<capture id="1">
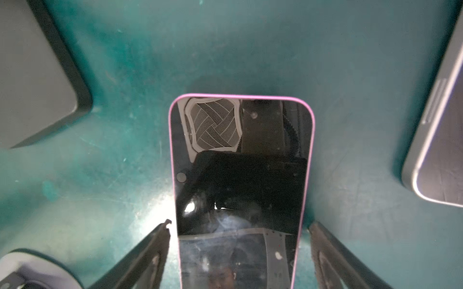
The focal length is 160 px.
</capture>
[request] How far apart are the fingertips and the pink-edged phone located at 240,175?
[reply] 3.4 cm
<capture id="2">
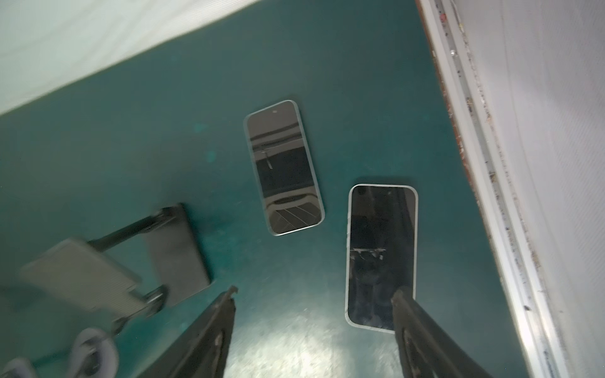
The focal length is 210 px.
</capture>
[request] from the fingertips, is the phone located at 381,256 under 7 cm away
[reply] no
